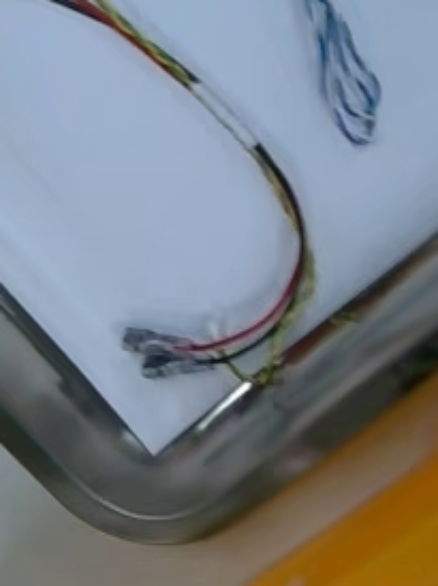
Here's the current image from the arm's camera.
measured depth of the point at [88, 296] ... 0.267 m
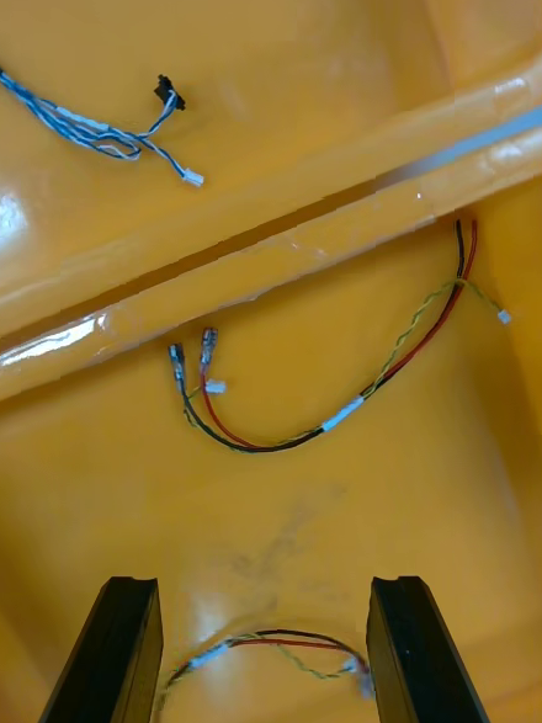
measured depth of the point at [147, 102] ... 0.207 m
